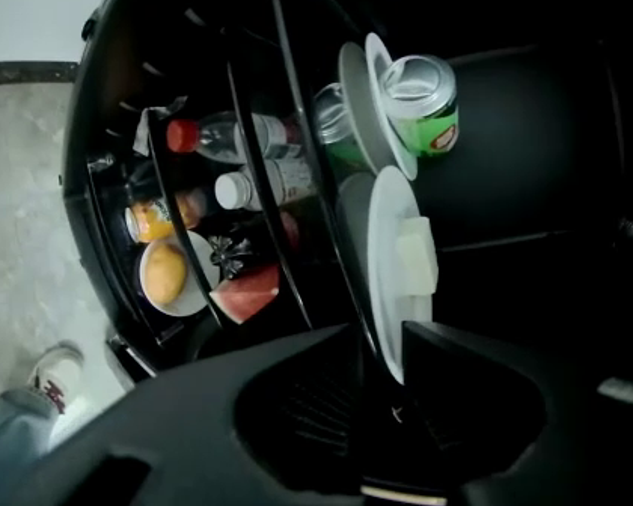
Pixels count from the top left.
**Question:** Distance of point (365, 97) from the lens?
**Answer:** approximately 15.5 cm

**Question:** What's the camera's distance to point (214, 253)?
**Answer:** approximately 25.5 cm

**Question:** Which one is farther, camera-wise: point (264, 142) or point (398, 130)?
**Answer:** point (264, 142)

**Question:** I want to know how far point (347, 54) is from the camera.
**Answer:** approximately 14.7 cm

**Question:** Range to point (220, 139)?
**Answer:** approximately 23.9 cm

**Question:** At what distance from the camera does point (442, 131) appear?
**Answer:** approximately 16.0 cm

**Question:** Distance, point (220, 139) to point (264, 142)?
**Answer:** approximately 5.4 cm

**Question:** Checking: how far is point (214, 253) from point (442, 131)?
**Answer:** approximately 26.4 cm

